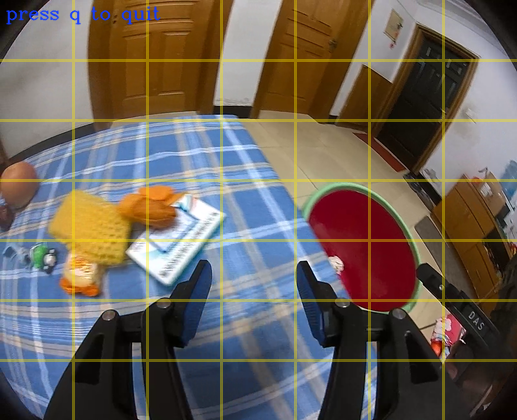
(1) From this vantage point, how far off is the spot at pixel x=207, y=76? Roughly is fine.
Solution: The depth of the spot at pixel x=207, y=76 is 1189 mm.
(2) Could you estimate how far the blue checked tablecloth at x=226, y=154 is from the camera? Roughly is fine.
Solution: The camera sees the blue checked tablecloth at x=226, y=154 at a depth of 279 mm.
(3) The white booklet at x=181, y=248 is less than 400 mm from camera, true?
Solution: Yes
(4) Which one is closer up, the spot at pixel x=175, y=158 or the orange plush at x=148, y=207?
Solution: Looking at the spot at pixel x=175, y=158 and the orange plush at x=148, y=207, the camera sits closer to the orange plush at x=148, y=207.
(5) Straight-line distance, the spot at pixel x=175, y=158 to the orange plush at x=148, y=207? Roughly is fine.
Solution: The spot at pixel x=175, y=158 and the orange plush at x=148, y=207 are 134 mm apart.
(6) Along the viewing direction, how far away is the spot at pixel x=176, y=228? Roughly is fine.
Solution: In camera coordinates, the spot at pixel x=176, y=228 has a depth of 168 mm.
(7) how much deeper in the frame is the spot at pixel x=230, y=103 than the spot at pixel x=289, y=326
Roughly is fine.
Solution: The depth gap between the spot at pixel x=289, y=326 and the farther spot at pixel x=230, y=103 is 1303 mm.
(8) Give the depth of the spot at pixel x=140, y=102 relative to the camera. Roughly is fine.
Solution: The range from the camera to the spot at pixel x=140, y=102 is 1261 mm.
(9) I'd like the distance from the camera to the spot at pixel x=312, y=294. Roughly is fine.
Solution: The estimated depth of the spot at pixel x=312, y=294 from the camera is 86 mm.
